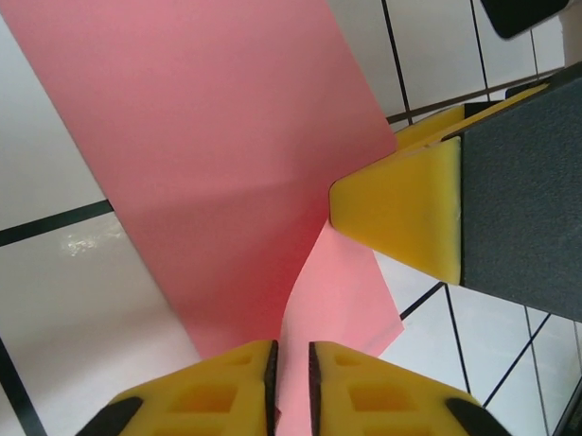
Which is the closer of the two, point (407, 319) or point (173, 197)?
Point (173, 197).

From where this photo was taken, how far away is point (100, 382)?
10.9 cm.

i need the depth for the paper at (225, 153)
13.7 cm.

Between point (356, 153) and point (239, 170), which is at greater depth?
Point (356, 153).

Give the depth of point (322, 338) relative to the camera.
15.9 cm.

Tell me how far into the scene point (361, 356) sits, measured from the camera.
8.0 cm.

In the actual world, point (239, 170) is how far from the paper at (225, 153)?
0.8 cm.

